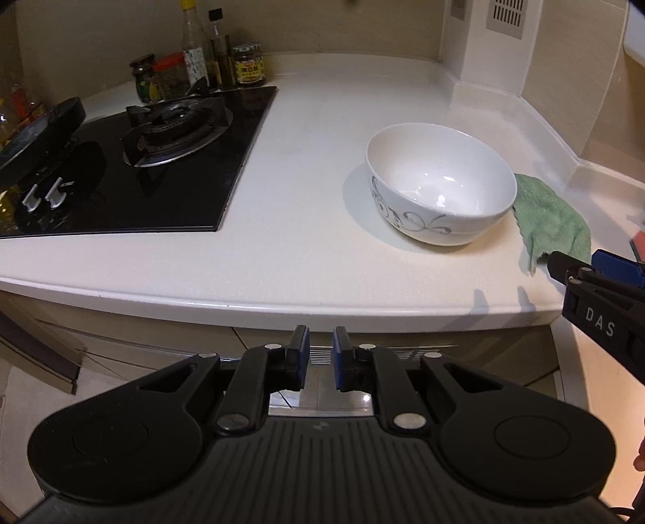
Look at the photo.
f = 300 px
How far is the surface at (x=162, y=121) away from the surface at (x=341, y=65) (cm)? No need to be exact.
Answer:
Looks like 40 centimetres.
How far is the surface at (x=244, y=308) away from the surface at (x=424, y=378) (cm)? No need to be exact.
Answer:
Looks like 20 centimetres.
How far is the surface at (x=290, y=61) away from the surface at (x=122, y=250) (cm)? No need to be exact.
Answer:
Looks like 54 centimetres.
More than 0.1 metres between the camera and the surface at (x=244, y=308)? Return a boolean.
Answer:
true
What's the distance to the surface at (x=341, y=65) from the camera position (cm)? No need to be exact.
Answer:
About 57 centimetres from the camera.
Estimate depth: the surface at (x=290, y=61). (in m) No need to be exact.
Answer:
That's 0.56 metres.
